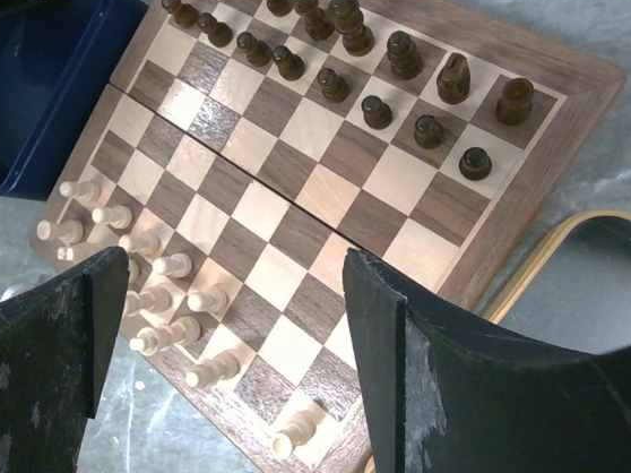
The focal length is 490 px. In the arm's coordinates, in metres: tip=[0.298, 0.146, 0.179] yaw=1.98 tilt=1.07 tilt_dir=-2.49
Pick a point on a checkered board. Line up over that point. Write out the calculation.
Checkered board: at (266, 252)
Going straight down, the gripper lands at: (348, 265)
Gap right in the picture ≈ -0.051 m
Gap up in the picture ≈ 0.009 m
Picture right, in the arm's axes = (cos(yaw), sin(yaw)) = (cos(1.98), sin(1.98)) = (-0.398, 0.917)
Picture up, in the arm's axes = (-sin(yaw), cos(yaw)) = (-0.917, -0.398)
Move = gap right × picture right + gap up × picture up = -0.051 × (-0.398, 0.917) + 0.009 × (-0.917, -0.398) = (0.012, -0.050) m
Goal = tip + move = (0.298, 0.146) + (0.012, -0.050) = (0.310, 0.096) m
Distance to move = √(0.012² + (-0.050)²) = 0.051 m
Lined up before moving (within 0.02 m)? 0.051 ≥ 0.02, so no
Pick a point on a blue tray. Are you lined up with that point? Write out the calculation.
Blue tray: at (2, 79)
Going straight down, the gripper lands at: (348, 265)
Gap right in the picture ≈ -0.324 m
Gap up in the picture ≈ 0.173 m
Picture right, in the arm's axes = (cos(yaw), sin(yaw)) = (cos(1.98), sin(1.98)) = (-0.398, 0.917)
Picture up, in the arm's axes = (-sin(yaw), cos(yaw)) = (-0.917, -0.398)
Move = gap right × picture right + gap up × picture up = -0.324 × (-0.398, 0.917) + 0.173 × (-0.917, -0.398) = (-0.030, -0.366) m
Goal = tip + move = (0.298, 0.146) + (-0.030, -0.366) = (0.268, -0.220) m
Distance to move = √((-0.030)² + (-0.366)²) = 0.367 m
Lined up (within 0.02 m)? 0.367 ≥ 0.02, so no
